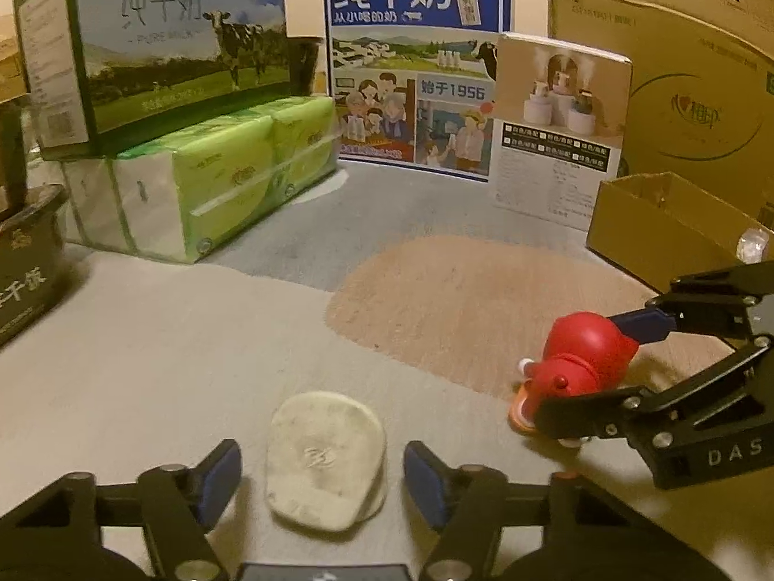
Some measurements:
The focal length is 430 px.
[INFO] breadth of the cream wall plug seen at [324, 469]: 0.043 m
[INFO] the cream wall plug seen at [324, 469] distance from lens: 0.146 m
